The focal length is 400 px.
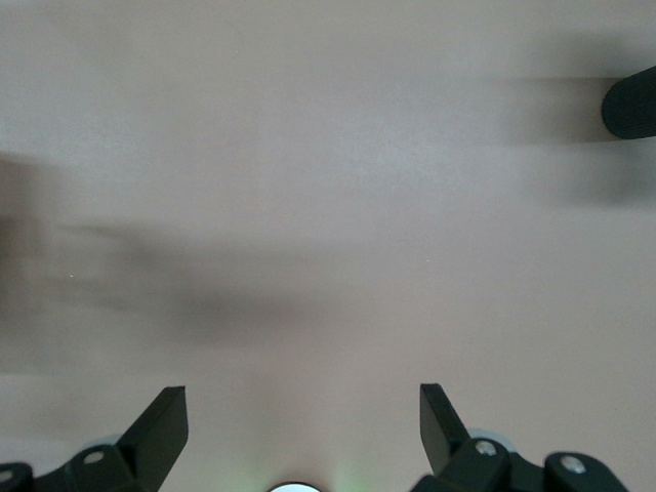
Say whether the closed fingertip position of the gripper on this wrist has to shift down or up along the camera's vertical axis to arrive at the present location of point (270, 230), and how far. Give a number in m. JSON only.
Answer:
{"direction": "up", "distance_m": 0.089}

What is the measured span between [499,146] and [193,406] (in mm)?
697

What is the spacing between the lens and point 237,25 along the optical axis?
61.8cm

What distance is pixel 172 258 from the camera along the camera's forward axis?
2.233 ft

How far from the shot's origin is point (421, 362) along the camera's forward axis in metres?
0.692

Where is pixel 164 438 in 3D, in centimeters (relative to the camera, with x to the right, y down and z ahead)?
(-5.5, 6.3, 13.0)

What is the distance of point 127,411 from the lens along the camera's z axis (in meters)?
0.729

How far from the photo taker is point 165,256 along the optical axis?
68.0 cm

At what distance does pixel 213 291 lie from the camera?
27.03 inches

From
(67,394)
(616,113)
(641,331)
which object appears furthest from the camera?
(67,394)

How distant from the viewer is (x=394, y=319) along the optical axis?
68.2cm

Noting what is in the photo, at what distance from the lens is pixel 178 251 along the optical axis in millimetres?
678

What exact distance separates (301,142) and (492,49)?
0.329 m

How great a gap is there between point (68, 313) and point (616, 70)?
0.997m

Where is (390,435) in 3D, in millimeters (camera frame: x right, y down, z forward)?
(108, 340, 716)

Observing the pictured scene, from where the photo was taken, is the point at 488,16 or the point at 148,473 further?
the point at 488,16

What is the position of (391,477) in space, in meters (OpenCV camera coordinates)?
(0.112, 0.425, 0.729)

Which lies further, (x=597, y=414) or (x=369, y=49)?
(x=597, y=414)

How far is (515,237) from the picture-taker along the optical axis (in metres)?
0.653

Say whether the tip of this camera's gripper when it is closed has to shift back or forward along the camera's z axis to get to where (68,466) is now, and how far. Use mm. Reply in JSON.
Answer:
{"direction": "back", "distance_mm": 62}

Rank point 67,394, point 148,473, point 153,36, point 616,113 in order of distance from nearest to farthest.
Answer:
1. point 148,473
2. point 616,113
3. point 153,36
4. point 67,394

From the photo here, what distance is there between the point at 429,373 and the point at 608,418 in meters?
0.327

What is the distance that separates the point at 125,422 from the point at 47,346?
0.649 ft

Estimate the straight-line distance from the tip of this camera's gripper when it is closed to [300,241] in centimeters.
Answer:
51.0

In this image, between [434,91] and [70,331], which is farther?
[70,331]

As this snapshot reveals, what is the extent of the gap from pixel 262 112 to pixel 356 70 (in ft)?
0.532

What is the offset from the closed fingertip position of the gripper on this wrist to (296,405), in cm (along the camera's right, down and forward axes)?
(-5.0, 22.5, 55.0)
